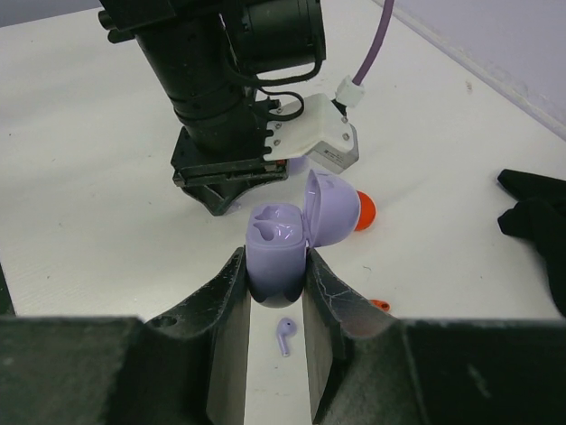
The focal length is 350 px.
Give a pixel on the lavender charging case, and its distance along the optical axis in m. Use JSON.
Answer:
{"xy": [275, 233], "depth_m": 0.119}

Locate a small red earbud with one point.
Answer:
(379, 305)

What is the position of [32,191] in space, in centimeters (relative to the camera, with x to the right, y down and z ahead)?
(-27.4, -2.3, 38.0)

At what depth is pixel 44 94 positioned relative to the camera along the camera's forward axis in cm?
46.1

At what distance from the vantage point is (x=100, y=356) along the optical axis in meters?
0.03

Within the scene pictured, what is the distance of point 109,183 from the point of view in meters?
0.40

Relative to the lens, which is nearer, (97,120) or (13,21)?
(97,120)

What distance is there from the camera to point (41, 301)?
31.9 cm

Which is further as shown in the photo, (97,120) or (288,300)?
(97,120)

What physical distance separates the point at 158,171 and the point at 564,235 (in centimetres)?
43.9

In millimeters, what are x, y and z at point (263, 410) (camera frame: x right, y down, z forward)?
(-16, 164, 289)

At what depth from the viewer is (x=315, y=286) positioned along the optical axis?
10.0 cm

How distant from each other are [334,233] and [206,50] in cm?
16.3

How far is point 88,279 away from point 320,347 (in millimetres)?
318

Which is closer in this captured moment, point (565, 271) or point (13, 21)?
point (565, 271)

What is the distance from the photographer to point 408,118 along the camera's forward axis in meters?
0.51

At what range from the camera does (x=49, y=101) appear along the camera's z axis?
0.46 m

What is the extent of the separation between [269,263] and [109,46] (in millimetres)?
557

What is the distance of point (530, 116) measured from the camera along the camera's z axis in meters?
0.53
